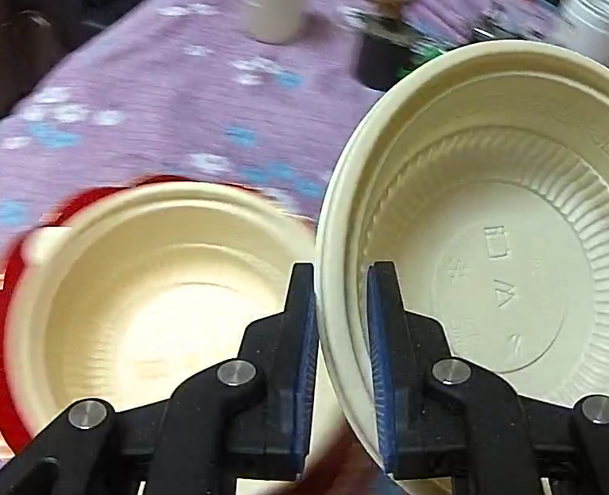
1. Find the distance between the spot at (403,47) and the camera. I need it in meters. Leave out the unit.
0.414
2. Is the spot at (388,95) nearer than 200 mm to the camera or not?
yes
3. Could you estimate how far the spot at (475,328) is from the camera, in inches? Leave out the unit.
6.1
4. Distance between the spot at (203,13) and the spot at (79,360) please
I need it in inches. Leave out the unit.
16.0
